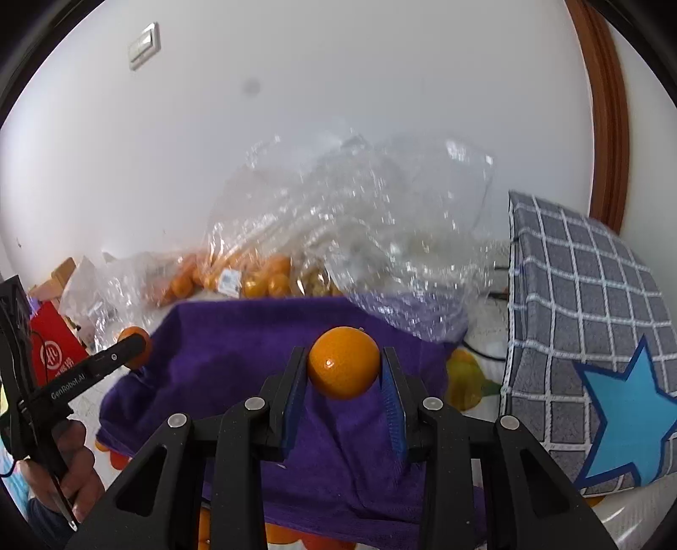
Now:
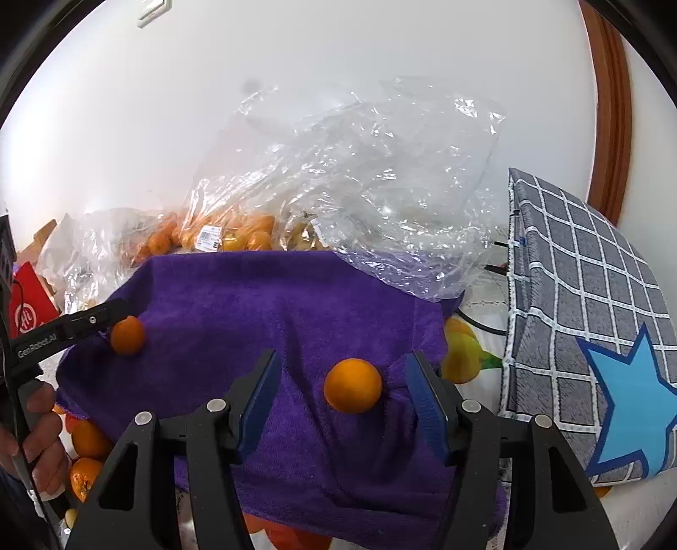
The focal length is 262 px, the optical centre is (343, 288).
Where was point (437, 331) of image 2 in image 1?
[440, 368]
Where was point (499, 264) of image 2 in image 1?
[503, 289]
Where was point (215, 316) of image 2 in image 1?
[244, 360]
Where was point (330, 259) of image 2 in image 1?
[344, 305]
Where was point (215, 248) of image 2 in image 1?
[237, 292]
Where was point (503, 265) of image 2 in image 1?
[506, 291]
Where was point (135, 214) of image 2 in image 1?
[154, 259]
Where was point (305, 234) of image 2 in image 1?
[320, 277]
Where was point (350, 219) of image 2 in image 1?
[359, 264]
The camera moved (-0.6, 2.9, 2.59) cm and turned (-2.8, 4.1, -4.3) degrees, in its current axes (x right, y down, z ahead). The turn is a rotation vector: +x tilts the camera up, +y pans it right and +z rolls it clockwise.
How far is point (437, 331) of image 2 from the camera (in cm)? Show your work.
Same point in image 1: (440, 368)
Lens distortion: too large to triangulate
Estimated depth ≈ 15.5 cm
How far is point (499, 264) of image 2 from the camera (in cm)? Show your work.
Same point in image 1: (503, 289)
Lens distortion: too large to triangulate
Estimated depth ≈ 25.3 cm
